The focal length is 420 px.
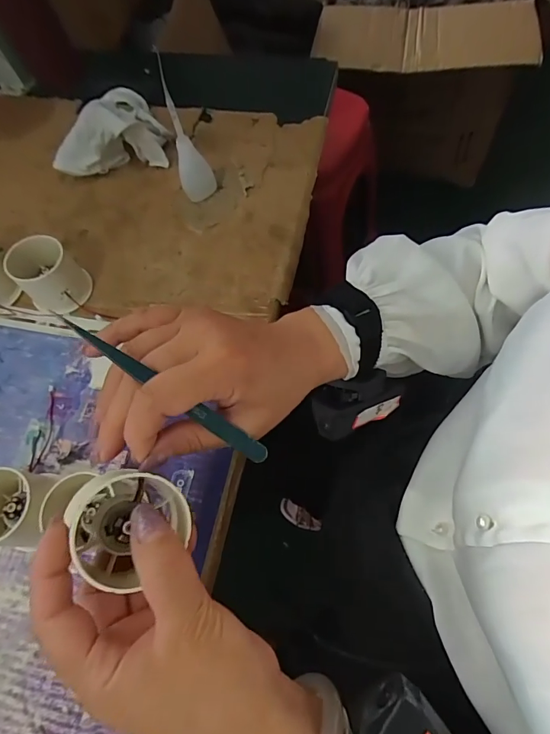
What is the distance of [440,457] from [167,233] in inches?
13.54

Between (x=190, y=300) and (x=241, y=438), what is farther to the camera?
(x=190, y=300)

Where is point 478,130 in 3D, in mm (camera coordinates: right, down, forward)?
(608, -698, 1200)

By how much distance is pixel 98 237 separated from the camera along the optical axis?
0.46 metres

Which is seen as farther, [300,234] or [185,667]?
[300,234]

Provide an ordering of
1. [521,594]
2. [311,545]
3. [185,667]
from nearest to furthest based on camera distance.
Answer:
[185,667] < [521,594] < [311,545]

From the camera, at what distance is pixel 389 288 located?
0.974 feet

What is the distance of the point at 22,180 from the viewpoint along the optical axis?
497 mm

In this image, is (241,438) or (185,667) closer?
(185,667)

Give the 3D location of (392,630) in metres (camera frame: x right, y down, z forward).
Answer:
(0.088, 0.192, 0.298)

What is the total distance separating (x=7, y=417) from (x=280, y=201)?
327mm

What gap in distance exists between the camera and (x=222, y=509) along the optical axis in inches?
12.85

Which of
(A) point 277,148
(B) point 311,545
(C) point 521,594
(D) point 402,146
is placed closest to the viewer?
(C) point 521,594

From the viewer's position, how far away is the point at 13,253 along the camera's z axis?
39.8 centimetres

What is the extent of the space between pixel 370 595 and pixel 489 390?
0.18 m

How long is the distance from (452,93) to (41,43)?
38.54 inches

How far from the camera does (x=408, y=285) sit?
0.974 ft

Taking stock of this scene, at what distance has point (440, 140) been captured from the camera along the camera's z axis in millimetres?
1190

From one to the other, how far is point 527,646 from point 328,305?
219 mm

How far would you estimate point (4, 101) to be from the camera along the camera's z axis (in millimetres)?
562

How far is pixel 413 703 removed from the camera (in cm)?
17.7

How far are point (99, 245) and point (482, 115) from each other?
1.20m

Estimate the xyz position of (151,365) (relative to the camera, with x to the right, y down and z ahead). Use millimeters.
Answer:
(-62, -1, 223)
